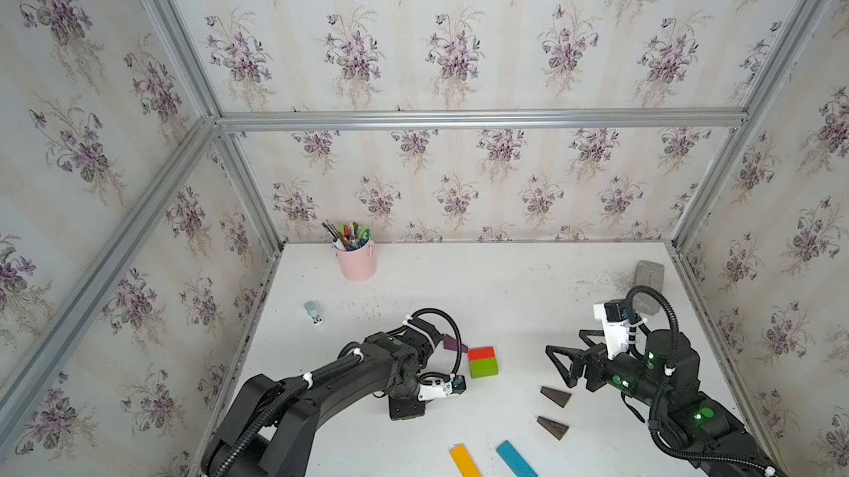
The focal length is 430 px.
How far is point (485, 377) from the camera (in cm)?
95.9
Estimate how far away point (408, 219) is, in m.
1.20
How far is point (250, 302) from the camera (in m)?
1.13
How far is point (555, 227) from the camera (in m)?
1.24
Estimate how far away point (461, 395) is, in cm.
82.7
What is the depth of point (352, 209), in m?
1.17
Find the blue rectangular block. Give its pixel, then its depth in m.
(521, 470), 0.827 m
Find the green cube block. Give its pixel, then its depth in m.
(480, 368), 0.954 m
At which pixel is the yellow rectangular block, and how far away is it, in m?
(465, 465), 0.837 m
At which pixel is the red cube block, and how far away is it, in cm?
(477, 354), 97.1 cm
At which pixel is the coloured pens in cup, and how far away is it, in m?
(350, 237), 1.072 m
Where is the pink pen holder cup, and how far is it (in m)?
(357, 265), 1.099 m
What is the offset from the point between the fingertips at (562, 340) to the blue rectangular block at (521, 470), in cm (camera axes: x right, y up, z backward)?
-6.6, -26.1, -6.3
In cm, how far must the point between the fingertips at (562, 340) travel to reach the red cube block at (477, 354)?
26.2
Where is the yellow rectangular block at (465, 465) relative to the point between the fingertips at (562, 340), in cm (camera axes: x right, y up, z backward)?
-17.4, -25.4, -7.3
